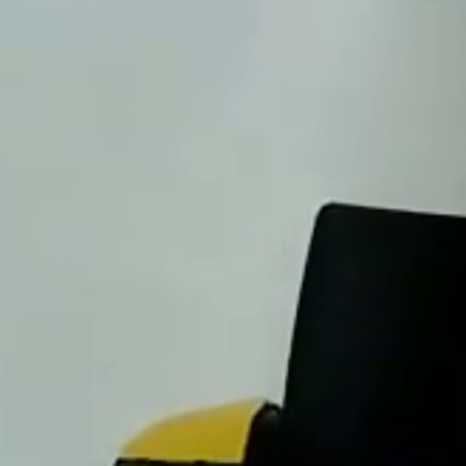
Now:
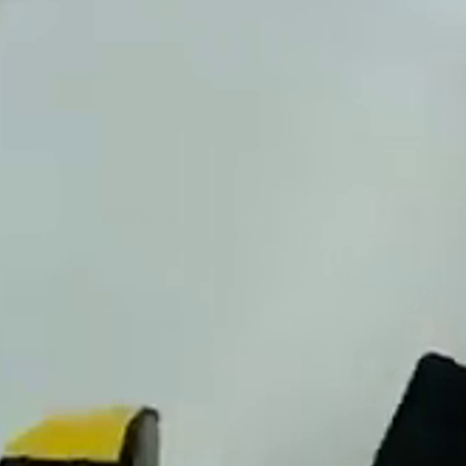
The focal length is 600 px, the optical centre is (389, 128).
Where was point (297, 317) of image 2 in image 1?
[180, 229]
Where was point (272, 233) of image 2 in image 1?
[138, 149]
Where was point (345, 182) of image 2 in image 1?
[208, 78]
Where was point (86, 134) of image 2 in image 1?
out of view
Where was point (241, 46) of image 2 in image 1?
out of view
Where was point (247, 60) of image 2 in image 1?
out of view
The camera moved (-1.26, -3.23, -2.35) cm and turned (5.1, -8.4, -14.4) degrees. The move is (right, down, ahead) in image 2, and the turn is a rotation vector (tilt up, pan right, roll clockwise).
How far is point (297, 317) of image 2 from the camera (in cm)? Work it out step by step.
Same point in image 1: (180, 229)
Lens distortion: too large to triangulate
Depth ≈ 19.0 cm
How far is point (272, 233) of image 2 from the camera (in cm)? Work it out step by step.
Same point in image 1: (138, 149)
Lens distortion: too large to triangulate
Depth ≈ 21.6 cm
